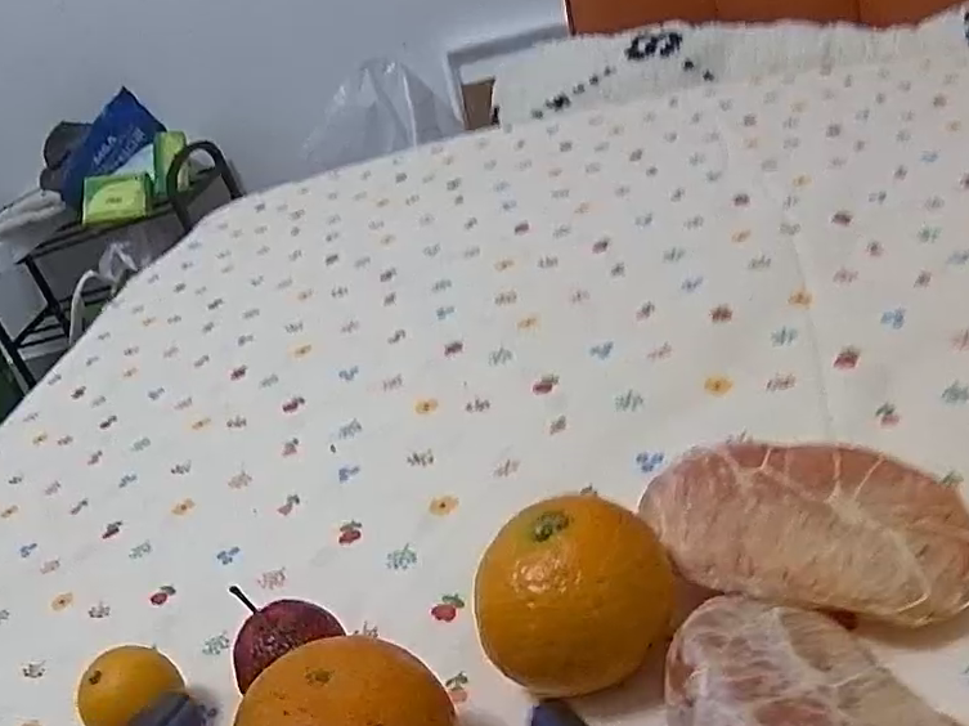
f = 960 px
Picture the camera frozen in place: which way must the soft peeled segment at pixel (830, 525) move to reach the horizontal centre of the image?
=> Left.
relative to the small orange fruit at pixel (573, 585), is the soft peeled segment at pixel (830, 525) left or right in the picture?
=> Right.
Would the gripper, opening to 7cm, be wide enough for the small orange fruit at pixel (573, 585)?
=> Yep.
